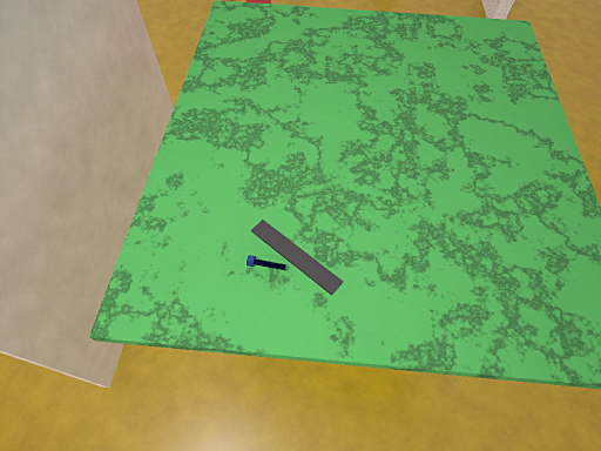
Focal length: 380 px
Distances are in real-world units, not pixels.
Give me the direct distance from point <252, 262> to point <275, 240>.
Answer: 63mm
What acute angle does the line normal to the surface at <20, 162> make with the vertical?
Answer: 90°
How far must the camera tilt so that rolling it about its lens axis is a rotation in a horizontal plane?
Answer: 31°
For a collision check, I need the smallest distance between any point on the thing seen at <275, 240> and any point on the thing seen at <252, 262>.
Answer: 11mm
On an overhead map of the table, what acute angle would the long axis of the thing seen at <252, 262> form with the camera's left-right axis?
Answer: 11°
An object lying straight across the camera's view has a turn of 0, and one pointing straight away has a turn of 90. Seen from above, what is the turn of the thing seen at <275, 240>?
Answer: 41°
